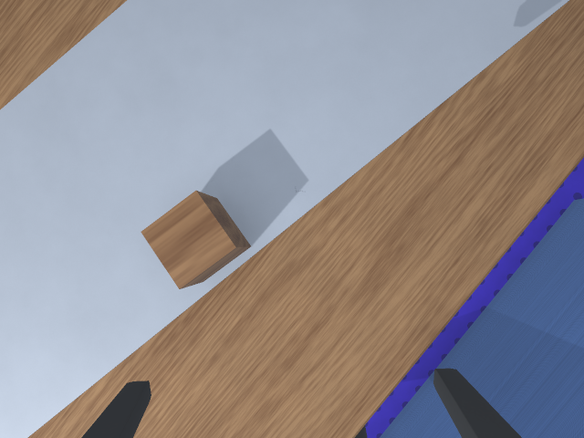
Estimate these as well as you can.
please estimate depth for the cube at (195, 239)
The cube at (195, 239) sits about 0.237 m away.

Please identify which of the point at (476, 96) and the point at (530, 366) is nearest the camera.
The point at (476, 96) is closer to the camera.

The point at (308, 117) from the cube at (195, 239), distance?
The distance is about 0.121 m.

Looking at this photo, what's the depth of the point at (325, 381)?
It's 0.268 m away.

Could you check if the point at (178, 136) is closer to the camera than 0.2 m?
No

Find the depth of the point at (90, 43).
0.301 m or so.

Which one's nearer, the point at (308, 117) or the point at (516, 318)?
Looks like the point at (308, 117).

